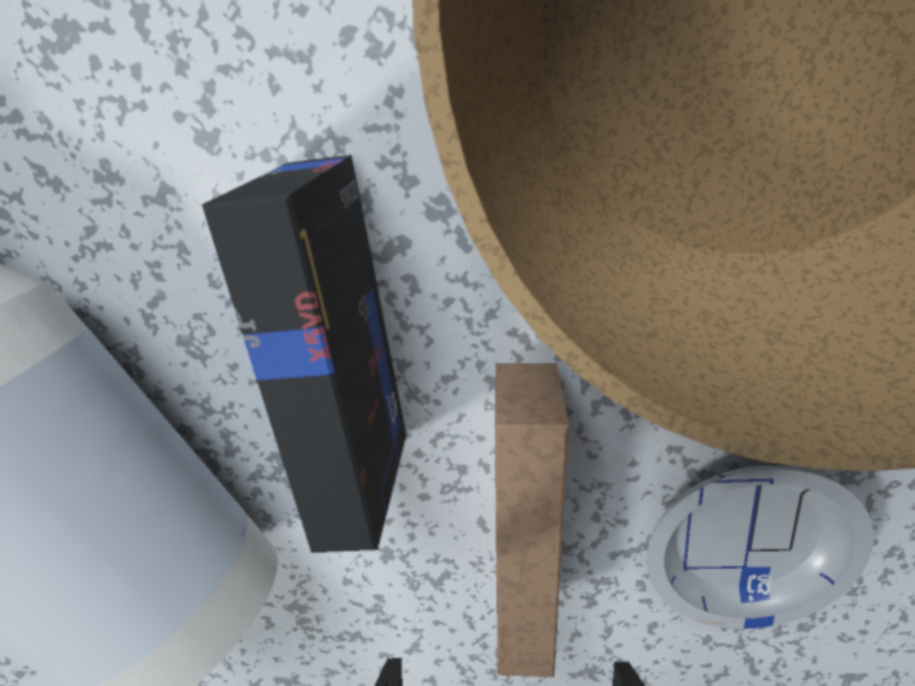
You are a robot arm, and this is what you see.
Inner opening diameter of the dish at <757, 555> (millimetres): 53 millimetres
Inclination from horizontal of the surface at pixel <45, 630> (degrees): 9 degrees
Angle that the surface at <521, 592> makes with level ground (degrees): 0 degrees
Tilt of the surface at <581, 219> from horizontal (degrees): 64 degrees
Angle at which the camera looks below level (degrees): 64 degrees
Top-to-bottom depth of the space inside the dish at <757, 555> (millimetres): 7 millimetres
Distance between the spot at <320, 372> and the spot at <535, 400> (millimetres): 54 millimetres
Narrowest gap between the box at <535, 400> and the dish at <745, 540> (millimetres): 28 millimetres
